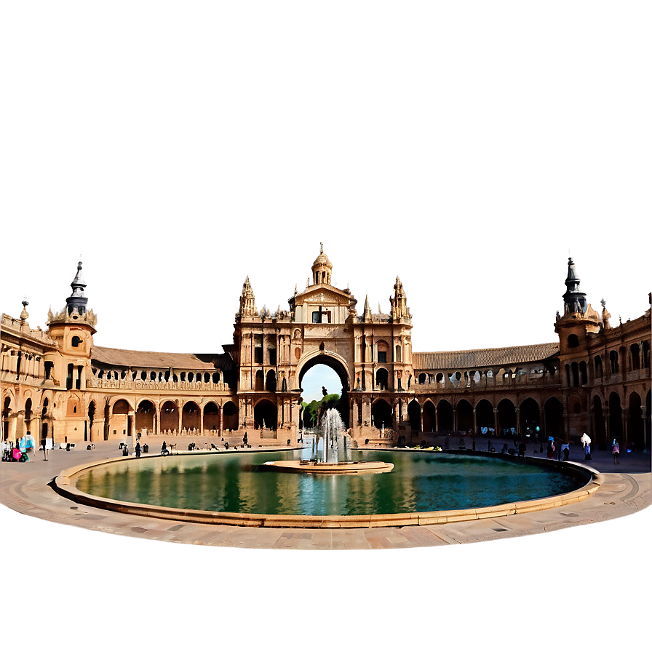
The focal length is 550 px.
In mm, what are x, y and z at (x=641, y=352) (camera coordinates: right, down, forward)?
(21492, 1810, 37438)

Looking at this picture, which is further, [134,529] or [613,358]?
[613,358]

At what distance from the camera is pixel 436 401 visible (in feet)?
208

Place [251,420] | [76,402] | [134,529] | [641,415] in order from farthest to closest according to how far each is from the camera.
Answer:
1. [251,420]
2. [76,402]
3. [641,415]
4. [134,529]

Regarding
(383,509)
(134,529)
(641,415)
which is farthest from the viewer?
(641,415)

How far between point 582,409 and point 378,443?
1885 cm

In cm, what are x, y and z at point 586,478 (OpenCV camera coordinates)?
(1151, 672, 2423)

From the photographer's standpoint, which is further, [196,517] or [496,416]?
[496,416]

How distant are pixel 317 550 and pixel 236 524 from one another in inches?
142

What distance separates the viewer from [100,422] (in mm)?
55250

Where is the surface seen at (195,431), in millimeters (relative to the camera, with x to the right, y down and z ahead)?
(-13780, 11093, 57969)

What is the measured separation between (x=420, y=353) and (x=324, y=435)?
38.1 meters

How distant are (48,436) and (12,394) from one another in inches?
353

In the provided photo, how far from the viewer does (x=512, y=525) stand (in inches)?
563

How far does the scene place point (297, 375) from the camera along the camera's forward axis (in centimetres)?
6456

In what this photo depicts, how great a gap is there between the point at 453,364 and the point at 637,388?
31.4m

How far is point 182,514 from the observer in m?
15.7

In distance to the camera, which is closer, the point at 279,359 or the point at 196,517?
the point at 196,517

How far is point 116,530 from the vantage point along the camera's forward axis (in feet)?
45.9

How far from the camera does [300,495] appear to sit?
71.1ft

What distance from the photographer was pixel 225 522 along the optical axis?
49.0 ft

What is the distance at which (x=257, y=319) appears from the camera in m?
64.9

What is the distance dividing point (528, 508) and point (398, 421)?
46.5 meters
